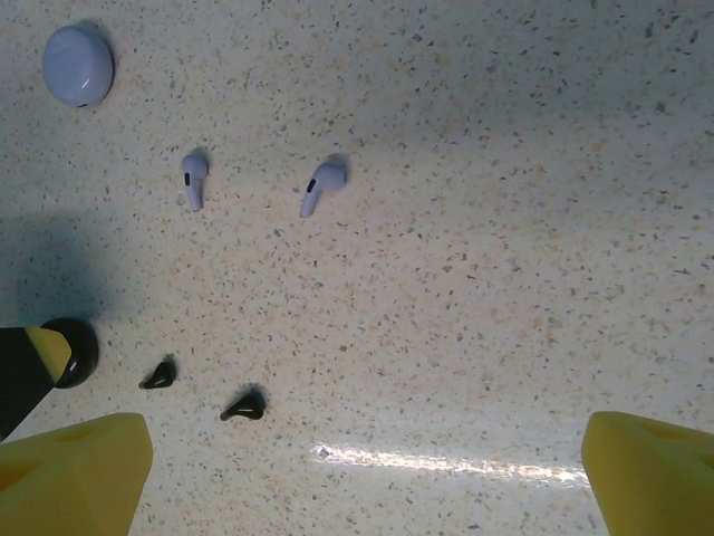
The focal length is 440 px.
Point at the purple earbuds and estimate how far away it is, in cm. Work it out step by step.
Position in the image: (321, 187)
Endpoints: (301, 206), (343, 164)
Span in the image = √((343 − 301)² + (206 − 164)²) = 59 px
Actual span ≈ 3.1 cm
Depth = focal length × actual span ÷ span in the image = 440 × 3.1 ÷ 59 = 23.1 cm
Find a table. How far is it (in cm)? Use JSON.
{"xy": [502, 279], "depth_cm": 20.5}
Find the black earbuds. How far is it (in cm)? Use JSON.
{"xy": [242, 407], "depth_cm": 25.4}
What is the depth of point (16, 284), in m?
0.34
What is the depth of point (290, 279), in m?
0.25
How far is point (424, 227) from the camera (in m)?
0.22
